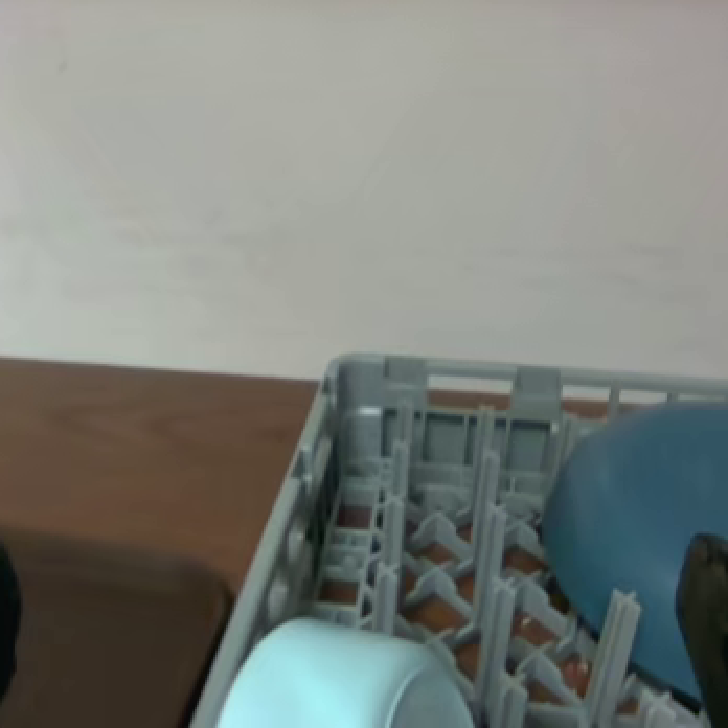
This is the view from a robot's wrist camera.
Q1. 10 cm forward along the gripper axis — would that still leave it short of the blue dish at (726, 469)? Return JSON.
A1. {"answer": true}

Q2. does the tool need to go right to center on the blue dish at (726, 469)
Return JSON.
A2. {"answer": true}

